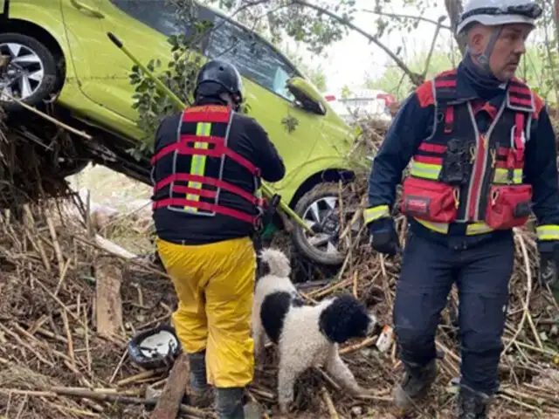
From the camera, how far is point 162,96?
5.07 m

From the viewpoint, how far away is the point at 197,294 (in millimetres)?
3760

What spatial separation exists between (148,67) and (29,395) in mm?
2653

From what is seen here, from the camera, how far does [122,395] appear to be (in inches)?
161

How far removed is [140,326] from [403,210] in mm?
2687

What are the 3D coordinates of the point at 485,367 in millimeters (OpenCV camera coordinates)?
(1020, 782, 3283)

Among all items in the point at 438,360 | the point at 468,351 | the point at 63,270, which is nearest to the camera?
the point at 468,351

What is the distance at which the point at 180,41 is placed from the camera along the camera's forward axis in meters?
5.41

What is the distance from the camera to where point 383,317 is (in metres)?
4.98

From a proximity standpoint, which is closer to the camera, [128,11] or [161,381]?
[161,381]

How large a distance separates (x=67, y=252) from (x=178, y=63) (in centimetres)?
203

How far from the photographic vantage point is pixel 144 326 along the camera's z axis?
17.0 ft

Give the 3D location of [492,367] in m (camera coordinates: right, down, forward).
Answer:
(1.06, 0.79, 3.30)

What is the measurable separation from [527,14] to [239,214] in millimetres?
1744

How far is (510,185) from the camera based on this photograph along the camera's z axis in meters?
3.22

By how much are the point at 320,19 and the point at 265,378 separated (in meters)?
4.34

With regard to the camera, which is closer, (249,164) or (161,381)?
(249,164)

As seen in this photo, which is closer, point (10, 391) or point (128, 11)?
point (10, 391)

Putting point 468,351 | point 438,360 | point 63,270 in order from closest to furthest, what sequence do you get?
point 468,351 → point 438,360 → point 63,270

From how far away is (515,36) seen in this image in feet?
10.2

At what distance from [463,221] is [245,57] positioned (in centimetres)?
372

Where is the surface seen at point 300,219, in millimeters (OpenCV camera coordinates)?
(187, 88, 5773)

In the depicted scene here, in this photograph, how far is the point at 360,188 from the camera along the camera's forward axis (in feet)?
20.1
